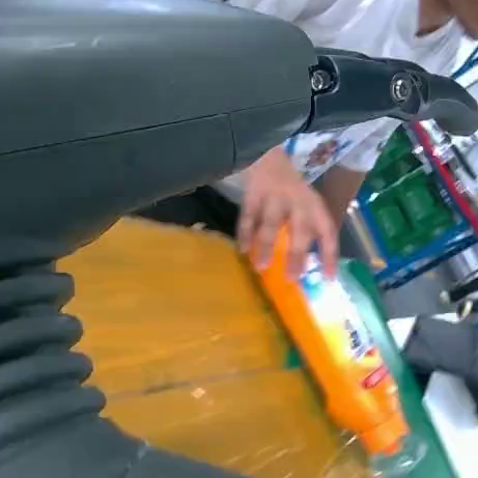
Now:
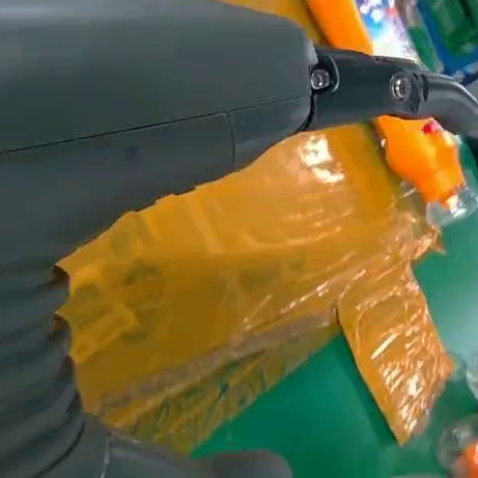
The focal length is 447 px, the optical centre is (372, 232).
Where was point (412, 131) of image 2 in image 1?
[351, 385]
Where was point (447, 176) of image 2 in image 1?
[389, 429]
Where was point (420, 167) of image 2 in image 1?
[361, 421]
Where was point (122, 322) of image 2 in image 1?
out of view
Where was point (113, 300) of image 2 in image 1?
out of view
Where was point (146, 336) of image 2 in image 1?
out of view
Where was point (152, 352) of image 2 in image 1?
out of view
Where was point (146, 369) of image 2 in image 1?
out of view
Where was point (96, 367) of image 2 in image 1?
out of view
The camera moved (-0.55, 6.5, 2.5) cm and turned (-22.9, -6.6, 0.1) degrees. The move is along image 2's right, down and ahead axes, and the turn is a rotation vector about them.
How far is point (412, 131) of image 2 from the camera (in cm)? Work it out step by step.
Match in image 1: (351, 385)
Lens distortion: small
Corrected for the turn = (351, 385) rotated by (22.9, 6.6, -0.1) degrees = (403, 201)
Shift in y = 201 - 131 = 70 px
Pixels from centre = 201 - 232 = -31 px
Depth = (focal length * move down - pixels from centre * move ahead) / shift = (447 * 6.5 - (-31) * 2.5) / 70 = (2905.5 - (-77.5)) / 70 = 2983 / 70 = 42.6 cm
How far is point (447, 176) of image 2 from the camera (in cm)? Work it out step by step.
Match in image 1: (389, 429)
Lens distortion: small
Corrected for the turn = (389, 429) rotated by (22.9, 6.6, -0.1) degrees = (438, 240)
Shift in y = 240 - 176 = 64 px
Pixels from centre = 240 - 232 = 8 px
Depth = (focal length * move down - pixels from centre * move ahead) / shift = (447 * 6.5 - 8 * 2.5) / 64 = (2905.5 - 20) / 64 = 2885.5 / 64 = 45.1 cm
